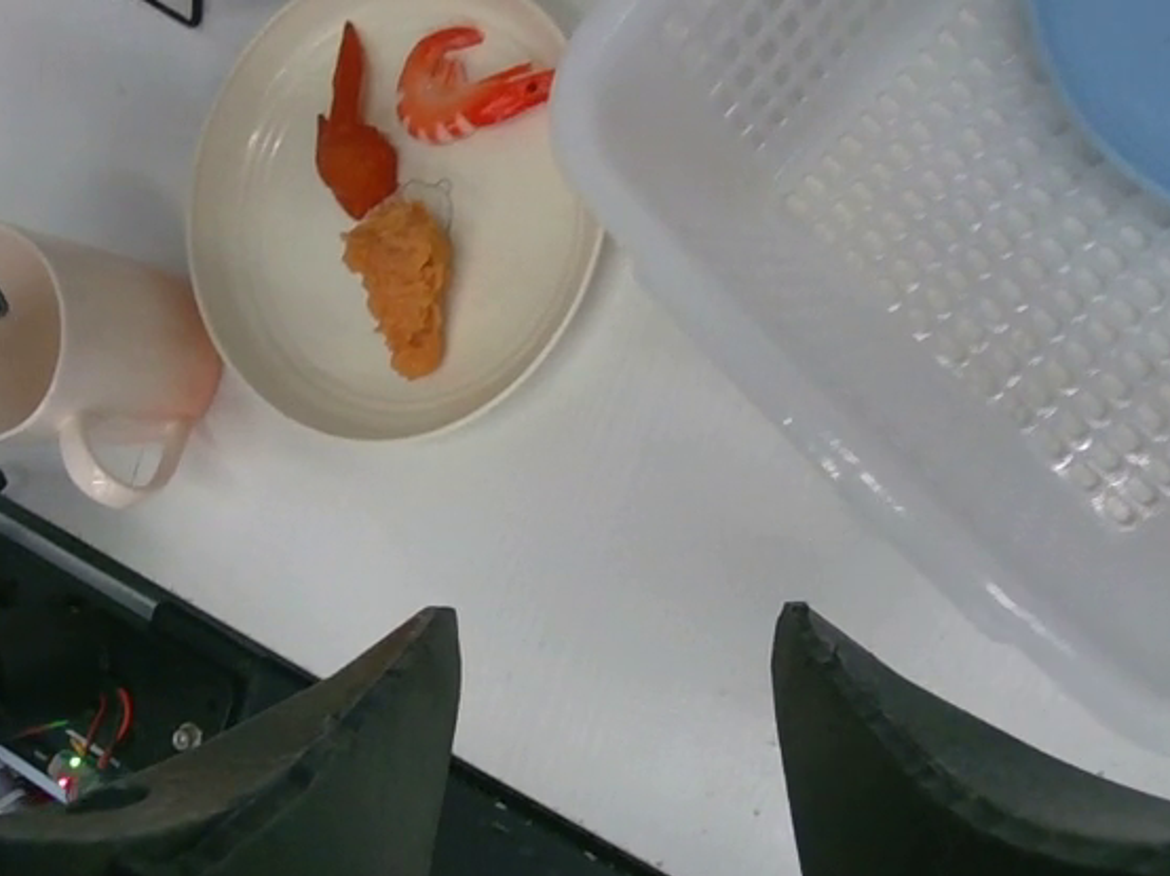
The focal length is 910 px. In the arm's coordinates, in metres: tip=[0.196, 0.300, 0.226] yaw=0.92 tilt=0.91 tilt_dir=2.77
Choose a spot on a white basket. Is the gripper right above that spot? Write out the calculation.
White basket: at (1038, 317)
Going straight down, the gripper lands at: (806, 551)
Offset right in the picture ≈ 0.081 m
Offset up in the picture ≈ 0.083 m
Picture right, in the arm's axes = (cos(yaw), sin(yaw)) = (cos(0.92), sin(0.92)) = (0.606, 0.796)
Picture up, in the arm's axes = (-sin(yaw), cos(yaw)) = (-0.796, 0.606)
Move = offset right × picture right + offset up × picture up = 0.081 × (0.606, 0.796) + 0.083 × (-0.796, 0.606) = (-0.017, 0.115) m
Target = tip + move = (0.196, 0.300) + (-0.017, 0.115) = (0.179, 0.415) m
Distance to move = √((-0.017)² + 0.115²) = 0.116 m
Lined up (within 0.02 m)? 0.116 ≥ 0.02, so no
